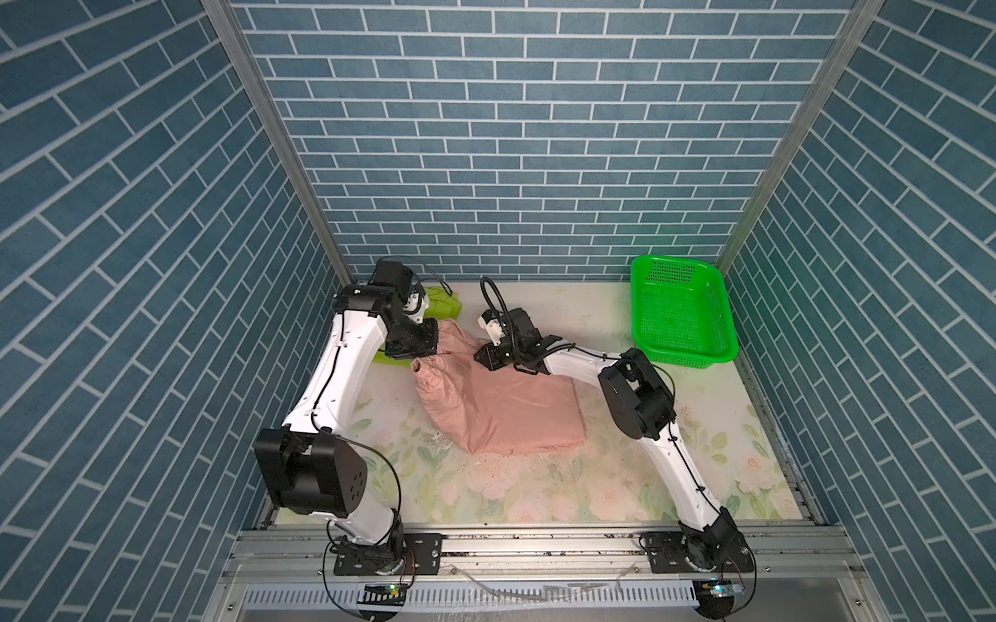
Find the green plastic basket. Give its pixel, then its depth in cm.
(682, 309), 118.2 cm
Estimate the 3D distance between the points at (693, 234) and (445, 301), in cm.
77.0
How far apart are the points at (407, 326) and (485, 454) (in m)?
0.387
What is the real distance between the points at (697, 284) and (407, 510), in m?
1.014
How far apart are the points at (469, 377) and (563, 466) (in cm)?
31.8
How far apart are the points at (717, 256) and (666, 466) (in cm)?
82.3
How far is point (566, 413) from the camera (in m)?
0.947
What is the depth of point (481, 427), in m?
0.901
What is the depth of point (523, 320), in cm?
85.1
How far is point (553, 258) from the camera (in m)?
1.222
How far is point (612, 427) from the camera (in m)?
0.928
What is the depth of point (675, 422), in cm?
64.8
